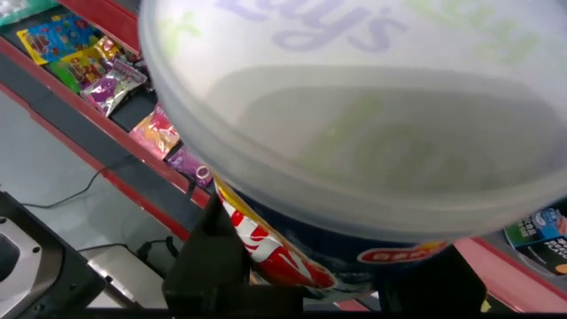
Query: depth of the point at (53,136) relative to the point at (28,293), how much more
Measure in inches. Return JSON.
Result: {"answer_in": 30.5}
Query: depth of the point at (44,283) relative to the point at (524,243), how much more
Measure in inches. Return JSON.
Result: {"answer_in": 4.3}
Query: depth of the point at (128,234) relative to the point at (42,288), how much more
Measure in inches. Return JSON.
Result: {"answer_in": 26.8}
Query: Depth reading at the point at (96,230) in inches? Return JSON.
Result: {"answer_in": 39.8}
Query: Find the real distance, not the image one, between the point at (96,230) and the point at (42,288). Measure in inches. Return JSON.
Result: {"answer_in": 30.4}
